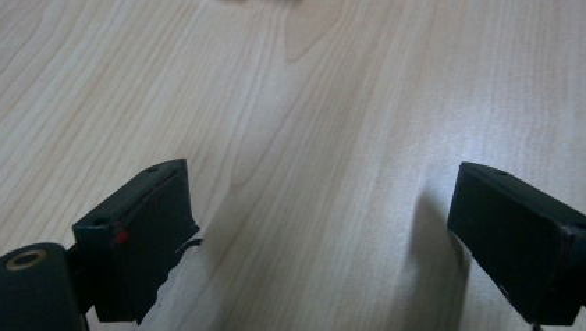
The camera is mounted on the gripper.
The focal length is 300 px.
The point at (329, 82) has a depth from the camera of 5 inches.
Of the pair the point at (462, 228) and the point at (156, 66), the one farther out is the point at (156, 66).
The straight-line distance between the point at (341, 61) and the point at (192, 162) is 3 inches.
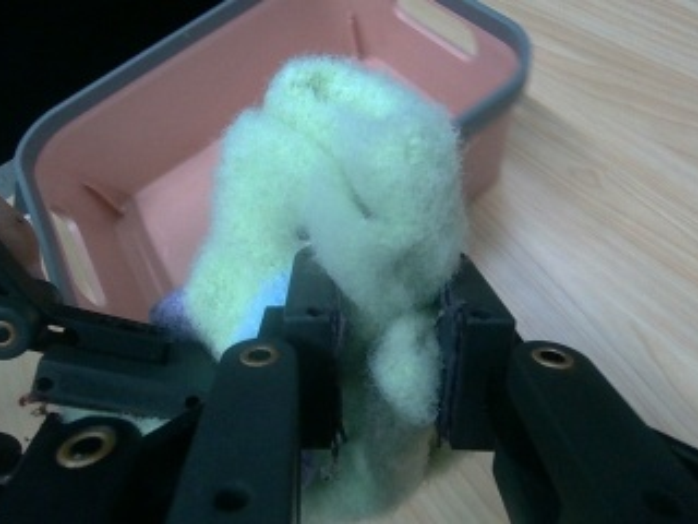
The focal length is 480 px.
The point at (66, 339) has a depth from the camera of 3 inches.
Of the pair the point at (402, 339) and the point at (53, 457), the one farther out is the point at (402, 339).
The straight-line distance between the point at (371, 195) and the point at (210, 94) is 12 inches.
